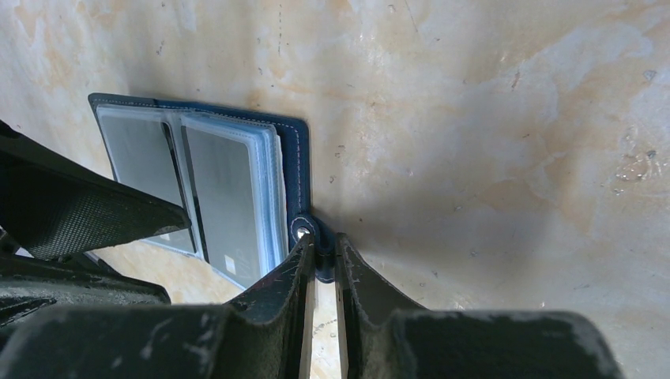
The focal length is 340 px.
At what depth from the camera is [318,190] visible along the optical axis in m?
0.150

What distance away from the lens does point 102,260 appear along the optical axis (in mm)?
387

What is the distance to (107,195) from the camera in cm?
15.3

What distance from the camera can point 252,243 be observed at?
0.562ft

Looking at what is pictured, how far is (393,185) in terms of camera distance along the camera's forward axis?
0.414 ft

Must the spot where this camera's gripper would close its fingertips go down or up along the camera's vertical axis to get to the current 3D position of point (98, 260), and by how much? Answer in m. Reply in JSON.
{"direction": "down", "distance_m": 0.059}

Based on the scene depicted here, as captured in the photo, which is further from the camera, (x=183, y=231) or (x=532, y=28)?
(x=183, y=231)

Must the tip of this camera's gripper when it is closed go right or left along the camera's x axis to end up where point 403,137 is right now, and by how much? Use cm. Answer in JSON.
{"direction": "right", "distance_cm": 2.7}

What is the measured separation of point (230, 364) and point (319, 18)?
0.114m

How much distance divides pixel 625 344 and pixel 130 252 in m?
0.358

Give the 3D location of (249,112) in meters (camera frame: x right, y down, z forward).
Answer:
(-0.040, -0.036, 0.157)

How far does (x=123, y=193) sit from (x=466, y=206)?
14.6 cm

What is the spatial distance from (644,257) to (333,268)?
103 mm

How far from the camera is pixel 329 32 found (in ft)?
0.394

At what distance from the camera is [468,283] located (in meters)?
0.122

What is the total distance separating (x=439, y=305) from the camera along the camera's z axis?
0.437ft

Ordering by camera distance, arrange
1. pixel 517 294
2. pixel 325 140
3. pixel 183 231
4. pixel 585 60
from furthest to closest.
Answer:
pixel 183 231 → pixel 325 140 → pixel 517 294 → pixel 585 60

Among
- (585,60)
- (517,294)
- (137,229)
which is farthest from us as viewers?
(137,229)

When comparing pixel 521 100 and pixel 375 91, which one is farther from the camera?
pixel 375 91

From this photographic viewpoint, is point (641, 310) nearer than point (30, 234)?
Yes

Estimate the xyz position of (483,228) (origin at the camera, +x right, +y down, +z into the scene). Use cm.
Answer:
(4.9, 1.2, 11.2)

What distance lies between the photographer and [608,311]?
98 millimetres

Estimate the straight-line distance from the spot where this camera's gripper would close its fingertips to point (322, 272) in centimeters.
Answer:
1.5

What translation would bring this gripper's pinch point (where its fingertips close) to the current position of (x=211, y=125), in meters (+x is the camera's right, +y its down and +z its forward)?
(-0.054, -0.052, 0.010)

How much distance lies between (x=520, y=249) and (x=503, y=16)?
6.8 cm

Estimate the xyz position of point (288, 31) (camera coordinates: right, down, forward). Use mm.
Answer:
(-18, -61, 130)

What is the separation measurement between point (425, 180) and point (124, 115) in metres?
0.178
